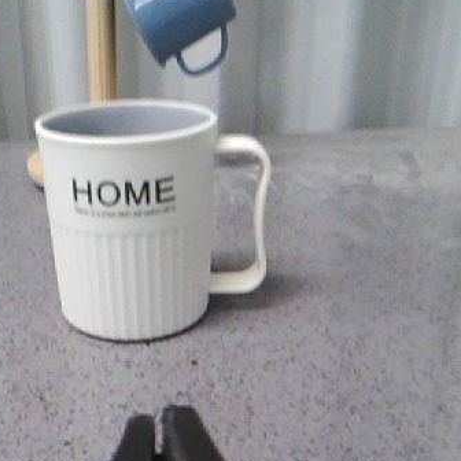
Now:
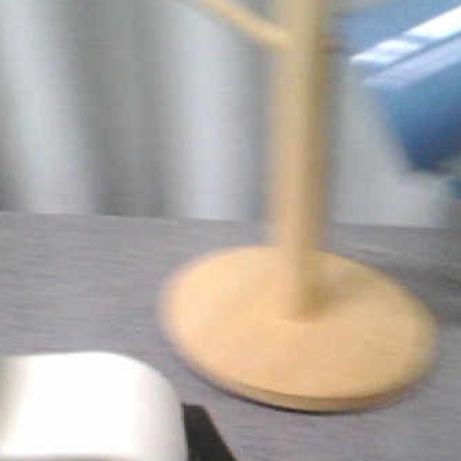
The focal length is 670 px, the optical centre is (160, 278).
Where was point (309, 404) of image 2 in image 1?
hidden
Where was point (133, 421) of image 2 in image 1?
moved
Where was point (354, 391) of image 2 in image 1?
hidden
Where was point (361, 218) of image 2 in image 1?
hidden
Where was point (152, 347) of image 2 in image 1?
[16, 191]
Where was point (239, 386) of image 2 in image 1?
hidden
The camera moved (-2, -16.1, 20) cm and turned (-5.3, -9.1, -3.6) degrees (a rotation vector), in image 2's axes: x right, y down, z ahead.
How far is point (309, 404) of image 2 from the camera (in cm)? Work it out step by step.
Match in image 1: hidden, so can't triangulate
Estimated depth ≈ 29.0 cm
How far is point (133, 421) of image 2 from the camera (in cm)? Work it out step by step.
Match in image 1: it moved, so can't triangulate
Estimated depth ≈ 8.5 cm
